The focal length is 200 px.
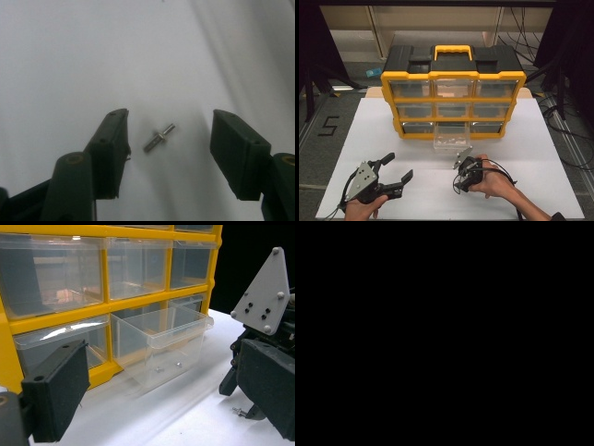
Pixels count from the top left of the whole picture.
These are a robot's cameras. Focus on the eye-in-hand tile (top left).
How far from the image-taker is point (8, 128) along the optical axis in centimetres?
12.1

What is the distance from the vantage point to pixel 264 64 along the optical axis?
0.121 meters

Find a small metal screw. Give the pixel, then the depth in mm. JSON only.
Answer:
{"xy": [158, 137], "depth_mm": 116}

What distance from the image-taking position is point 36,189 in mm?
63

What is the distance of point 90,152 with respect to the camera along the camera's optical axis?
69 millimetres

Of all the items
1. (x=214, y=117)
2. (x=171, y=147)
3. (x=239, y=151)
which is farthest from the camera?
(x=171, y=147)

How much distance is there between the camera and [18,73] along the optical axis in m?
0.126

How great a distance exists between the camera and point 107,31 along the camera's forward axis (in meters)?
0.128

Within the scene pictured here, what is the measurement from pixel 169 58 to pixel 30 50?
0.088m

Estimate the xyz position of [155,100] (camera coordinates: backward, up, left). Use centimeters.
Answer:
(-12.0, 0.6, -0.5)

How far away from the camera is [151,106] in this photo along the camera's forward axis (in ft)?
0.392

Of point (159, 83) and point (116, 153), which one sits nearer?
point (116, 153)

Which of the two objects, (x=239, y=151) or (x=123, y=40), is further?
(x=123, y=40)

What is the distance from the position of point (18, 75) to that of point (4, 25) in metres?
0.036

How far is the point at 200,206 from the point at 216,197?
1.0cm

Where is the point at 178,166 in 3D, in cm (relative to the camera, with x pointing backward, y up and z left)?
(-11.4, -3.2, -1.8)

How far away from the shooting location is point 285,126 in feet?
0.376

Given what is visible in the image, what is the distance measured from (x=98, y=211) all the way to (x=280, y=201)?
3.55 inches
